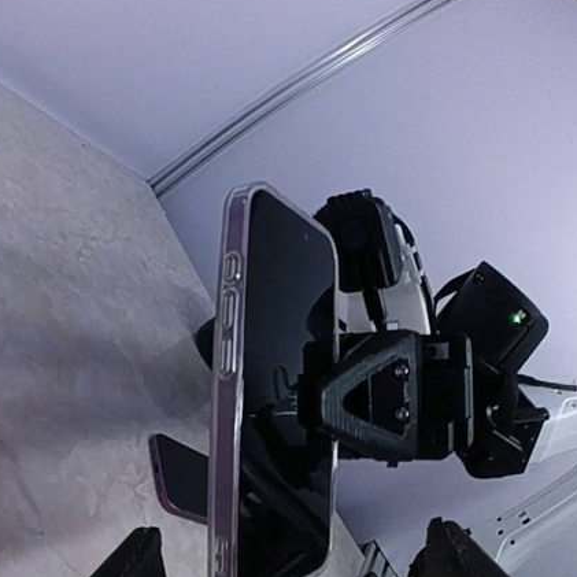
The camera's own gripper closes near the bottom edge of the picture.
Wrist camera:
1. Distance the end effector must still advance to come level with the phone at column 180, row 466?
Approx. 0.21 metres
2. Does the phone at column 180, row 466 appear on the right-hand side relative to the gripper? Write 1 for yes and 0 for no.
0
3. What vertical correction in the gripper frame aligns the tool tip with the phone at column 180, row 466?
Down 0.19 metres
